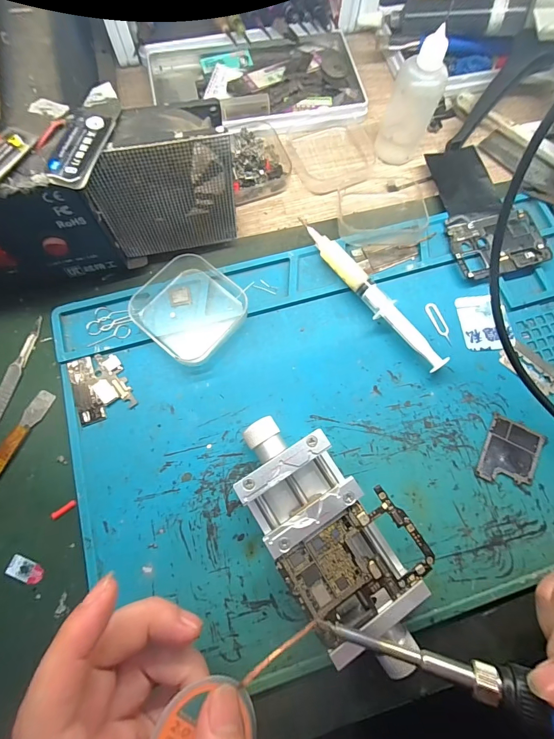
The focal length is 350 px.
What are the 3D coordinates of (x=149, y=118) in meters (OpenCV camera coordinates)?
(-0.065, -0.129, 0.177)

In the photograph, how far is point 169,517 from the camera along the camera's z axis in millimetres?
204

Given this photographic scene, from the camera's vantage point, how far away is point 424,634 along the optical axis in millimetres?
189

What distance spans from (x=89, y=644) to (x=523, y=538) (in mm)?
229

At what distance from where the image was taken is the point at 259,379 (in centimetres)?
22.8

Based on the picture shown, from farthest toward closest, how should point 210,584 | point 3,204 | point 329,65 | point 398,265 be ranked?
point 329,65
point 398,265
point 210,584
point 3,204

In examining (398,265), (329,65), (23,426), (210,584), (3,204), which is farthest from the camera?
(329,65)

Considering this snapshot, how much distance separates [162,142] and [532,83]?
1.070 feet

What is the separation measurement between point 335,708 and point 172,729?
0.094 metres

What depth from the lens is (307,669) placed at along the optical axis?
183mm

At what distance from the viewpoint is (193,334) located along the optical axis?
23.0 centimetres

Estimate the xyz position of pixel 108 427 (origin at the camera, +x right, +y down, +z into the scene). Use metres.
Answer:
(-0.106, 0.037, 0.216)

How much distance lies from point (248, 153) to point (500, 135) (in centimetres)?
21.7

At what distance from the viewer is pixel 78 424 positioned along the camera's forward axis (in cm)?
21.6

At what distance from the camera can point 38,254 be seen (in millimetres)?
205

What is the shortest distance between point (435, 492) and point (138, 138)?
0.257 metres

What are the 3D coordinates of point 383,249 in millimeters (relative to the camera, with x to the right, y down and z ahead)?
(80, -90, 258)

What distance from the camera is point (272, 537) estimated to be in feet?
0.570

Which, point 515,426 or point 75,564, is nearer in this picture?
point 75,564

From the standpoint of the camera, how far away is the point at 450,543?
0.670 ft

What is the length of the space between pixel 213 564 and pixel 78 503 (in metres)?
0.087

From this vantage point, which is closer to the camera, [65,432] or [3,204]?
[3,204]
